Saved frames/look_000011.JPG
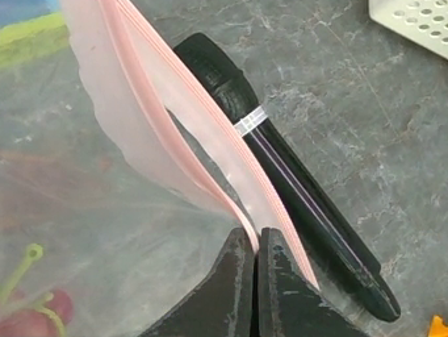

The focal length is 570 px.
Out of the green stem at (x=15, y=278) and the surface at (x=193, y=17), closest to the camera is the green stem at (x=15, y=278).
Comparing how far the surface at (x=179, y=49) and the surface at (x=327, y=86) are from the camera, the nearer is the surface at (x=179, y=49).
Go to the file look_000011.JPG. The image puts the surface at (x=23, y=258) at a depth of 28.4 cm.
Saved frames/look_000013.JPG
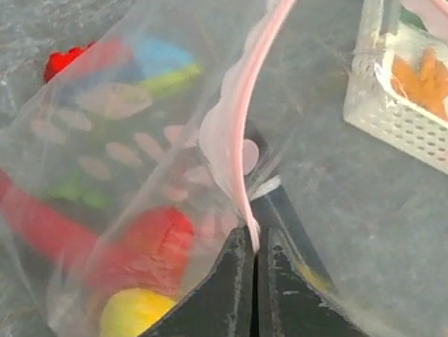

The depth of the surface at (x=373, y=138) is 58.7 cm.
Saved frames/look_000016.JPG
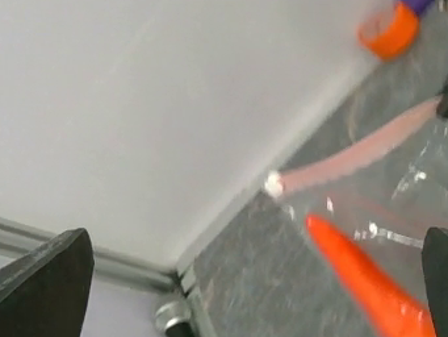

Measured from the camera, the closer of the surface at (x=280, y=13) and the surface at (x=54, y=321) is the surface at (x=54, y=321).
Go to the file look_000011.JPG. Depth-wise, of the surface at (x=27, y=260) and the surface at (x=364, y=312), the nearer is the surface at (x=27, y=260).
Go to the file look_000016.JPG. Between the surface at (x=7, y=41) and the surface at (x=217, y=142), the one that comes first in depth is the surface at (x=7, y=41).
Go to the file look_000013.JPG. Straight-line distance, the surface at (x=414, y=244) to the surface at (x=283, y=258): 49.1 cm.
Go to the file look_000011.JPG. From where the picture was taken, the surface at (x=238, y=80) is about 36.4 cm away.
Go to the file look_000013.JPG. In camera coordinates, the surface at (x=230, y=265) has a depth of 11.5 cm.
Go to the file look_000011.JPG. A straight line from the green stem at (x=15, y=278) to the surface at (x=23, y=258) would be 1.0 cm long.
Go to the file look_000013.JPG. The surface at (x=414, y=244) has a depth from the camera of 57.0 cm.
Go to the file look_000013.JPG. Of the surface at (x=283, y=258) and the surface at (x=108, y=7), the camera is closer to the surface at (x=283, y=258).
